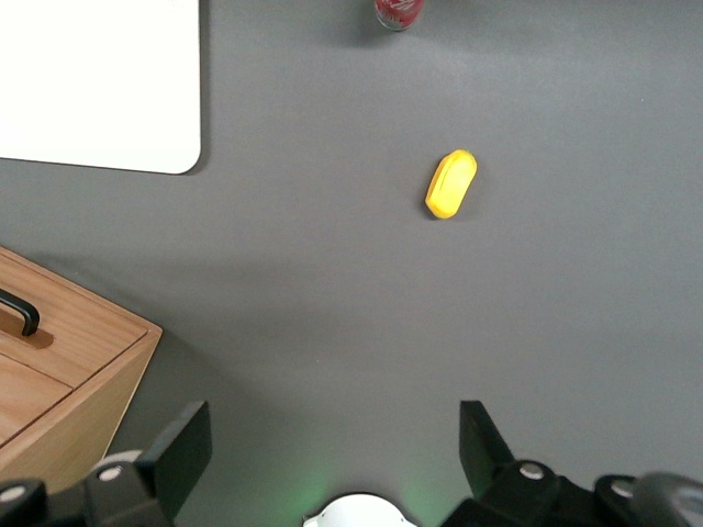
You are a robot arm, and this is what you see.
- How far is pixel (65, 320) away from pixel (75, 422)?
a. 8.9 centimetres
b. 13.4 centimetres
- b. 13.4 centimetres
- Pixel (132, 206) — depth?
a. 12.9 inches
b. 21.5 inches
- b. 21.5 inches
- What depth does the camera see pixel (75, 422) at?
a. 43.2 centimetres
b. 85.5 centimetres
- a. 43.2 centimetres
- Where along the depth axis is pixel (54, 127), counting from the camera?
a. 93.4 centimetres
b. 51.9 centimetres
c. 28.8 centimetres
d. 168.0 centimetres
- b. 51.9 centimetres
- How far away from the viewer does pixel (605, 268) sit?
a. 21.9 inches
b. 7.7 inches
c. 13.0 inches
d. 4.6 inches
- a. 21.9 inches
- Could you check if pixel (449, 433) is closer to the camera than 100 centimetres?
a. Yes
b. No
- a. Yes
